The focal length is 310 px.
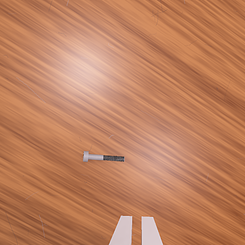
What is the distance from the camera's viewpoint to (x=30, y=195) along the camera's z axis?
0.266 m

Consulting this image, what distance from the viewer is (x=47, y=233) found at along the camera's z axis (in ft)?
0.880

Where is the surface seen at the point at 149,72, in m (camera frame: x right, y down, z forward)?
(0.025, -0.046, 0.282)

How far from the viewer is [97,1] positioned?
10.81 inches

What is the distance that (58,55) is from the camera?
0.269 m

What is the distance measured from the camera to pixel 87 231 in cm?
27.4

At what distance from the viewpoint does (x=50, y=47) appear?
268 mm

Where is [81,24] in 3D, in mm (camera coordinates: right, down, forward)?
(-36, -87, 272)

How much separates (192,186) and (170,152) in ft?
0.129

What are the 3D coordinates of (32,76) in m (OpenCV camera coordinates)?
(-0.077, -0.040, 0.266)

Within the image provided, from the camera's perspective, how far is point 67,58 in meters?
0.271

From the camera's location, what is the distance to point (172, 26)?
0.286 metres

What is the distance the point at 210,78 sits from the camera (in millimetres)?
292
